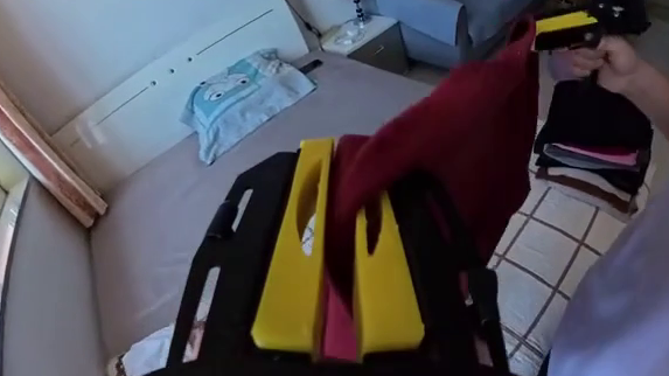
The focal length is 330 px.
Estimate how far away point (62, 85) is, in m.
1.737
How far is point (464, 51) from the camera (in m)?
2.316
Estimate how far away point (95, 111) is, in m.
1.902
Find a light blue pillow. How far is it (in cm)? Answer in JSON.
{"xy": [231, 105], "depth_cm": 198.4}
